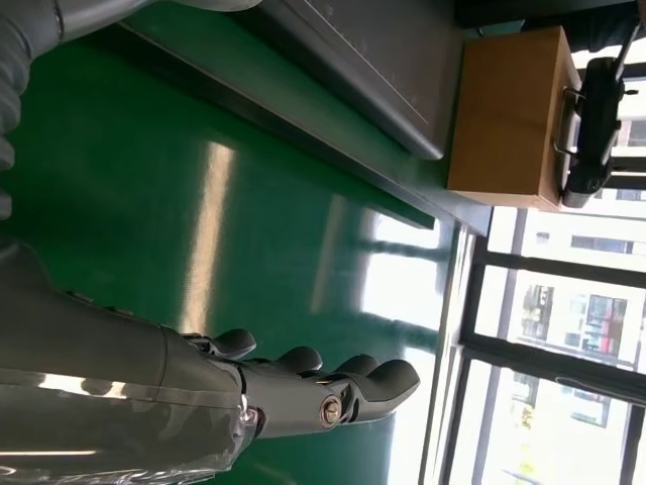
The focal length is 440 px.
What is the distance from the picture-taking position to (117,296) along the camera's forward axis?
0.841 ft

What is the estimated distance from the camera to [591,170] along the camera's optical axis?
0.493 meters

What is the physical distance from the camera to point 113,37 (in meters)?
0.209

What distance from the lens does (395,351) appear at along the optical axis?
1.868 ft

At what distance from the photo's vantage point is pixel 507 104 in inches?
19.48

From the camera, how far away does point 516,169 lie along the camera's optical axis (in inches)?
19.13

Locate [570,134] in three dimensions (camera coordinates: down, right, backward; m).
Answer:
(-0.135, 0.310, -0.558)

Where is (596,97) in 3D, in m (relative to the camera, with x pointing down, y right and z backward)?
(-0.160, 0.301, -0.493)

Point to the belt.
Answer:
(179, 202)

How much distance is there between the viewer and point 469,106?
1.696 ft

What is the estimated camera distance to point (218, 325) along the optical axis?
32.4cm
